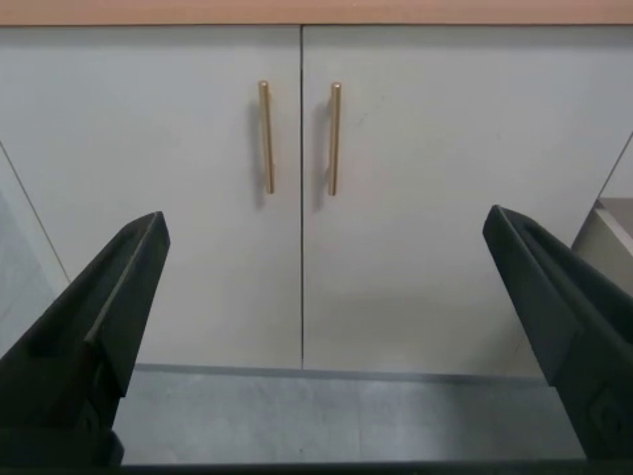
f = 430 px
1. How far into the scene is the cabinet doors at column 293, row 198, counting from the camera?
approximately 61.2 centimetres
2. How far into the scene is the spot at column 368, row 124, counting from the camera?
approximately 53.4 centimetres
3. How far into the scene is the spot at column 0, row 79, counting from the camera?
approximately 50.1 centimetres
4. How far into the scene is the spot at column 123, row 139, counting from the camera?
approximately 55.2 centimetres
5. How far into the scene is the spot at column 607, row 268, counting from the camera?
approximately 60.3 centimetres
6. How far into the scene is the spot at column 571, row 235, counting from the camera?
approximately 64.4 centimetres
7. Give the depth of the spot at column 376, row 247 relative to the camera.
approximately 67.0 centimetres
